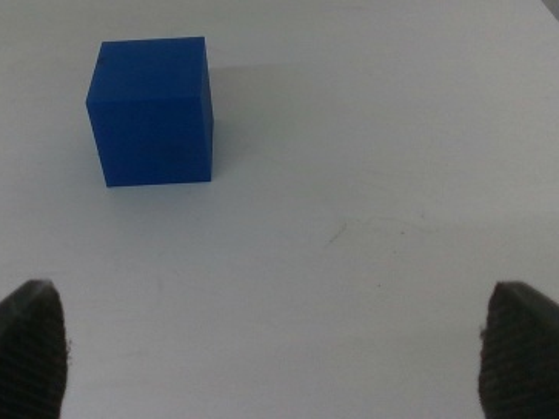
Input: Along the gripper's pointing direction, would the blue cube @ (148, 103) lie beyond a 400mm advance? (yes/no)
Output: No.
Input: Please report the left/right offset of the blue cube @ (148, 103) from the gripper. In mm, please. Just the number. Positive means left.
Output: +45
